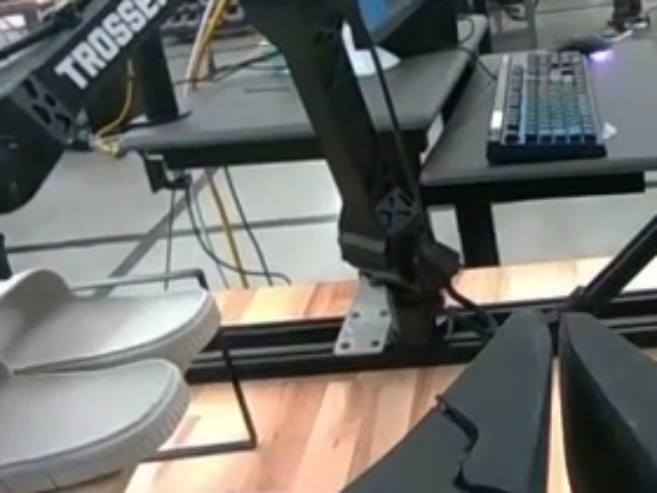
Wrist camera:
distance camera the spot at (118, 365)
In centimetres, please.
Roughly 56.2 centimetres.
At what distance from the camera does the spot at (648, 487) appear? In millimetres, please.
Maybe 62 millimetres.
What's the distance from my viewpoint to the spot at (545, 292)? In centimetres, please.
Its depth is about 80.5 centimetres.
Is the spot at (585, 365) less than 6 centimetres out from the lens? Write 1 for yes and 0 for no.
0
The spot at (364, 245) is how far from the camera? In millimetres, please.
Maybe 699 millimetres.
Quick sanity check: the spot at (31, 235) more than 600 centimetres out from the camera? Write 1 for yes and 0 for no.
0
